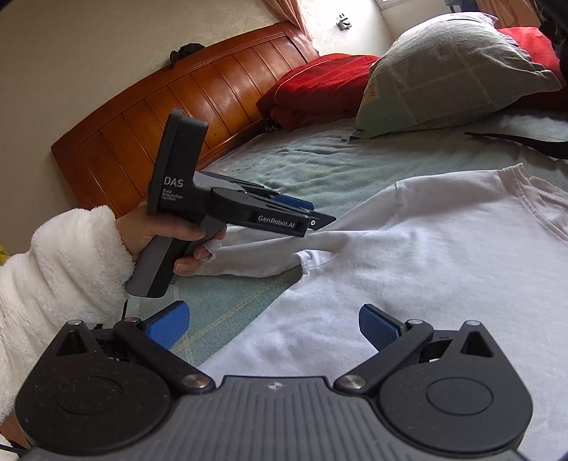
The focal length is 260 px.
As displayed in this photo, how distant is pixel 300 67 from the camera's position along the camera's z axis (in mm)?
914

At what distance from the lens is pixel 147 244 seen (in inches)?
9.07

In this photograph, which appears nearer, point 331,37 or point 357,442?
point 357,442

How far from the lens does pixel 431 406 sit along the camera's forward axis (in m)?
0.043

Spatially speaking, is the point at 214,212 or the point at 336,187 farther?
the point at 336,187

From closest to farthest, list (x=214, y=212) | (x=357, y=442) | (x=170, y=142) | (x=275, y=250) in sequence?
(x=357, y=442) < (x=170, y=142) < (x=214, y=212) < (x=275, y=250)

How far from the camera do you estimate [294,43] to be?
1.202 metres

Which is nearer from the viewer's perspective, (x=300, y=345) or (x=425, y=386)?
(x=425, y=386)

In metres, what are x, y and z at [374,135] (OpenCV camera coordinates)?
(0.199, -0.215, 0.471)

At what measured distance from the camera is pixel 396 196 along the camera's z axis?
0.251 meters

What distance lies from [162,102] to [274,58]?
0.646m

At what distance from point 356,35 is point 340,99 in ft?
5.019

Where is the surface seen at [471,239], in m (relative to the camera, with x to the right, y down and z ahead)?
(0.157, -0.003, 0.168)

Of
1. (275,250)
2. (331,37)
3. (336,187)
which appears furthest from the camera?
(331,37)

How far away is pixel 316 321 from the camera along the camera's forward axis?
19.0 cm

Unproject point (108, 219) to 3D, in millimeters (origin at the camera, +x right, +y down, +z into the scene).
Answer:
(-165, -23, 224)

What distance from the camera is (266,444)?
0.039 meters

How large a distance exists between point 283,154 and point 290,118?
33.5 centimetres

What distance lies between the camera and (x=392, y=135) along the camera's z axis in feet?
1.431

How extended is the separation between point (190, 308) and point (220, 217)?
136 millimetres

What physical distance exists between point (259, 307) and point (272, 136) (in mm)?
918

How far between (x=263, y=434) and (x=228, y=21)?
5.370 feet

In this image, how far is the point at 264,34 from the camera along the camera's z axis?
113.2cm
